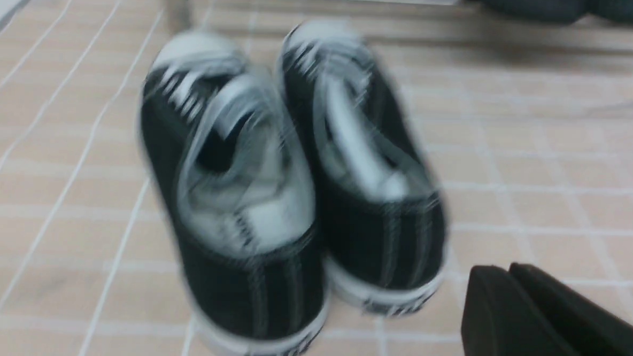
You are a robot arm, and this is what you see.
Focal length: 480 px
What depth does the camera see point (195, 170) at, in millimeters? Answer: The depth is 247 millimeters.
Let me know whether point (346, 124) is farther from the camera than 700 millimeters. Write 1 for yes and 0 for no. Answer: 0
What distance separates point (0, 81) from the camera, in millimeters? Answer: It's 399 millimeters away.
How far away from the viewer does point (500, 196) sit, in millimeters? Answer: 327 millimeters, roughly.
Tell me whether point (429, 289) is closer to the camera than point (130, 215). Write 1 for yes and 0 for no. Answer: 1
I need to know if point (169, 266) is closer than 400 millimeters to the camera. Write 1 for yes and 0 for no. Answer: 1
